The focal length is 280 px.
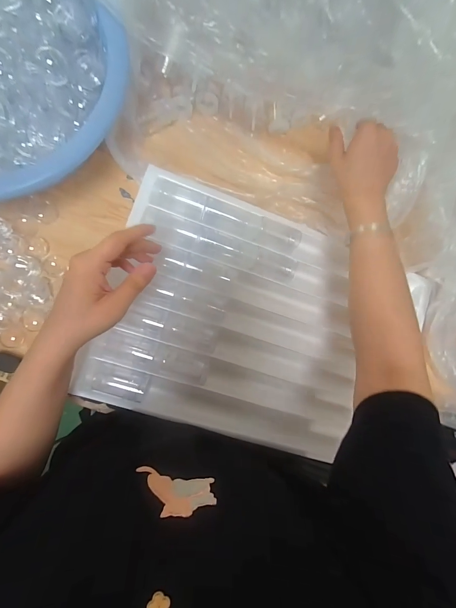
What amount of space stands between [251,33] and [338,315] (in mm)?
406

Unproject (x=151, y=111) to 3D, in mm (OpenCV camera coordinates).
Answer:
(-111, -281, 412)

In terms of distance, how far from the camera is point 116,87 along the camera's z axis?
326 millimetres

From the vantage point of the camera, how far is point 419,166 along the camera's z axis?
0.376 meters

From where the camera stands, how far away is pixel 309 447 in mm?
415

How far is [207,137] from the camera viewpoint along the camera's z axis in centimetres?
44.5

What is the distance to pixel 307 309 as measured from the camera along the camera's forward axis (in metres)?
0.436

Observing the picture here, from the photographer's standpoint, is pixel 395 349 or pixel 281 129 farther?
pixel 281 129

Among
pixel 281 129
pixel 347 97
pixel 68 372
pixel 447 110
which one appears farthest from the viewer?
pixel 281 129

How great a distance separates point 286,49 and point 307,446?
1.842 ft

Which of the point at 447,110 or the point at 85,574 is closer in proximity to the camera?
the point at 447,110

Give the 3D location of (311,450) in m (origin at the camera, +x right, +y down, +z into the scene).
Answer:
(0.122, 0.214, 0.413)

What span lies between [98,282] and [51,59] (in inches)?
10.21

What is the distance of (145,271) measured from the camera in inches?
10.59

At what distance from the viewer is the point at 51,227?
1.289 feet

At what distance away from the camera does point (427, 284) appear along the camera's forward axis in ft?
1.591

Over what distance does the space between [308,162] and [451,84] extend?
188 mm

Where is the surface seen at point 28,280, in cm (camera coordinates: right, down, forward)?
(-26.2, -3.0, 37.0)

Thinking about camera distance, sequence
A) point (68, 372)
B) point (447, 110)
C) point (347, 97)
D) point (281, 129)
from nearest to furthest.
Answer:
point (68, 372), point (447, 110), point (347, 97), point (281, 129)

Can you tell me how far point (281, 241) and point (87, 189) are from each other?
29.1cm

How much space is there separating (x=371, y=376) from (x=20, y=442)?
0.375m

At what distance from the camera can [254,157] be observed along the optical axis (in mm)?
452
